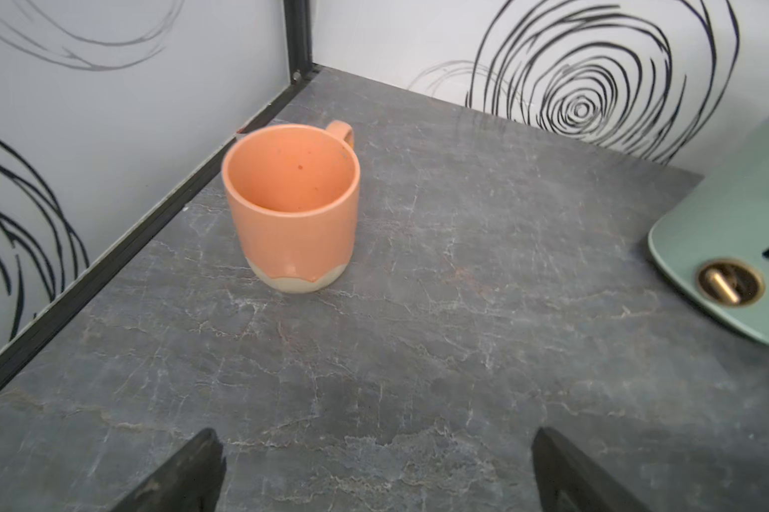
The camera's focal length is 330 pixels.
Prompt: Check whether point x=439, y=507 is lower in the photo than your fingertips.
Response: yes

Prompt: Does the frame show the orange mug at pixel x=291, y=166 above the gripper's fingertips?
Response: yes

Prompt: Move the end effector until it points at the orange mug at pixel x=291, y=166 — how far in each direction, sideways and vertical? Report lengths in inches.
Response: left: 2.6 in; up: 0.9 in

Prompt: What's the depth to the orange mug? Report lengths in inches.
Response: 10.4 in

